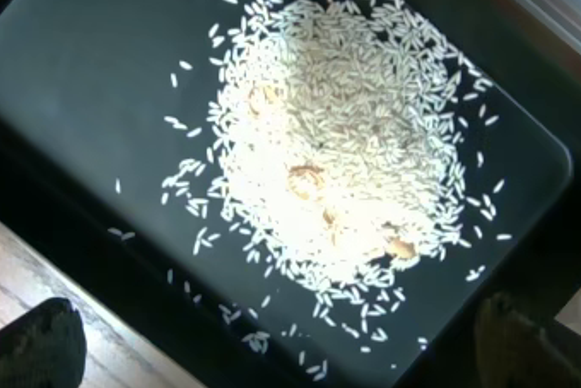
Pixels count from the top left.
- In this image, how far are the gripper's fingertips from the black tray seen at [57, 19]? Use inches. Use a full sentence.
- The separation between the fingertips and the black tray seen at [57, 19] measures 7.7in.
